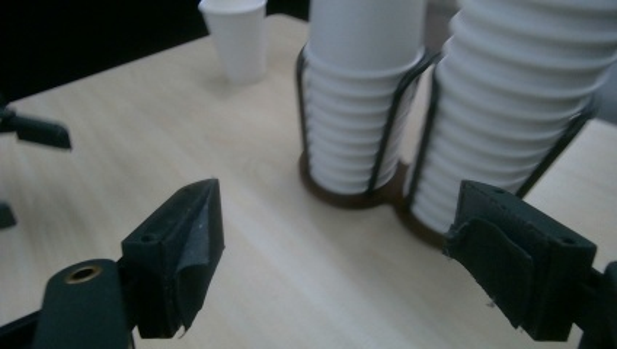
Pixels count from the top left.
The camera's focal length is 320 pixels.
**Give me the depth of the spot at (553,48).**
Depth: 15.5 centimetres.

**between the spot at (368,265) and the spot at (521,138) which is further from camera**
The spot at (368,265).

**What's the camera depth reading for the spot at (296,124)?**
That's 40.8 centimetres.

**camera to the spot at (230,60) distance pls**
I'd say 45.1 centimetres.

